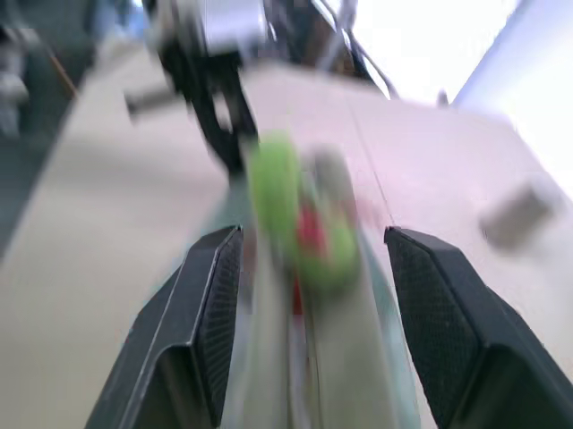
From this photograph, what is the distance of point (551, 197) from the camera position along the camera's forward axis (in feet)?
1.399

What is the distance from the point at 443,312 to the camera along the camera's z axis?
2.63 inches

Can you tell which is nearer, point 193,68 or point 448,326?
point 448,326

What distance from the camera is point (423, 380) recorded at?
76 mm

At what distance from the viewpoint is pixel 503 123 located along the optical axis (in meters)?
0.764

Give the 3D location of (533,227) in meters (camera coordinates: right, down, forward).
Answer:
(0.318, 0.016, 0.441)

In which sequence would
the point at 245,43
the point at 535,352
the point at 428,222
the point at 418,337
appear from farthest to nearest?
1. the point at 428,222
2. the point at 245,43
3. the point at 418,337
4. the point at 535,352

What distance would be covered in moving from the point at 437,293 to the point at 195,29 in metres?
0.180

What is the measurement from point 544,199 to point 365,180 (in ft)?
0.707

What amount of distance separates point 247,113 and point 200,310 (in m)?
0.197

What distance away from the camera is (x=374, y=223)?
44.2cm

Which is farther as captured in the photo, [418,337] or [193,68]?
[193,68]

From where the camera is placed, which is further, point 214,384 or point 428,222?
point 428,222

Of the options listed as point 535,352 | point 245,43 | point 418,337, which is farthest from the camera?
point 245,43

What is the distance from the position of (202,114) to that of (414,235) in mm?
177

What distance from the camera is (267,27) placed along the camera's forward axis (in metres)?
0.192

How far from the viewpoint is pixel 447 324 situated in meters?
0.066

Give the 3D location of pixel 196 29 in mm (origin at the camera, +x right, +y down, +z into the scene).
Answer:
(-45, -98, 186)

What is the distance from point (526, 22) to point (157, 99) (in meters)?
1.162

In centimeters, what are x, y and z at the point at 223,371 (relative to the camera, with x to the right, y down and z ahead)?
(-1.2, 3.3, 7.4)

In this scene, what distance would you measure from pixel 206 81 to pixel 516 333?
0.664 feet

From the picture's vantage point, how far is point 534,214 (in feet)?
1.412

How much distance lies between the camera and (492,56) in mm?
1080
